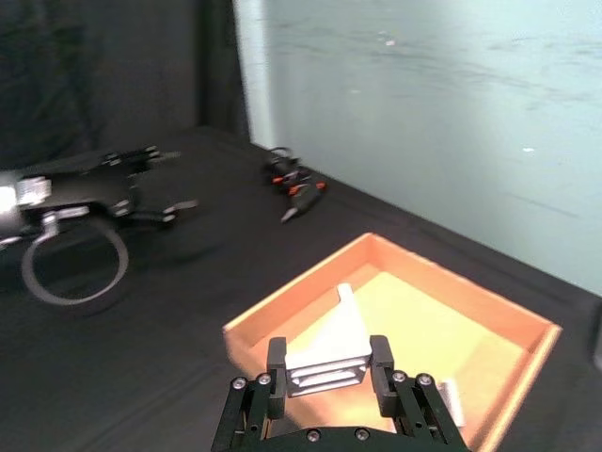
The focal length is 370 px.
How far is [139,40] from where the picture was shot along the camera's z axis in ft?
2.57

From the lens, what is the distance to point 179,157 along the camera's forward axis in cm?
69.9

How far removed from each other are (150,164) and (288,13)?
73.1 cm

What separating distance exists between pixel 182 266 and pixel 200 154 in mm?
338

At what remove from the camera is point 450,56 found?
67.8 cm

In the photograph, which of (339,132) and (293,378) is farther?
(339,132)

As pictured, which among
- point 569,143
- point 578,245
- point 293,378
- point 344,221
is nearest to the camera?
point 293,378

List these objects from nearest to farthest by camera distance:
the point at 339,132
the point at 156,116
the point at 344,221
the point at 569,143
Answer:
the point at 344,221 < the point at 569,143 < the point at 156,116 < the point at 339,132

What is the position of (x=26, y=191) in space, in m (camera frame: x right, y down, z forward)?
(-0.239, -0.031, 0.320)

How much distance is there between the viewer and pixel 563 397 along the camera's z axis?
0.983ft

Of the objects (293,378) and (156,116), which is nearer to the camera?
(293,378)

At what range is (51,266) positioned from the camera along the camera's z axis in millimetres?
424

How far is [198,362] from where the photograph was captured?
1.065ft

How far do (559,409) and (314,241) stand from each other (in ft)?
0.96

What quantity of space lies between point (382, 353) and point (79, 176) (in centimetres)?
33.0

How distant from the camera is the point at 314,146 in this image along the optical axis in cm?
105.3

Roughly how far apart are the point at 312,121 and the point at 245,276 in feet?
2.29

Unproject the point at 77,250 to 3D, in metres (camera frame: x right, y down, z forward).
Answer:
(-0.271, 0.029, 0.448)

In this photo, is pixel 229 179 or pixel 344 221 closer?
pixel 344 221

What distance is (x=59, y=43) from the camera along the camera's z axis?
27.85 inches

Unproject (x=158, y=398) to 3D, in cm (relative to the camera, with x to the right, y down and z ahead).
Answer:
(-11.4, 13.8, 29.6)

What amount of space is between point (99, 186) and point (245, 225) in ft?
0.66

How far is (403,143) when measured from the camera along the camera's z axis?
32.48 inches
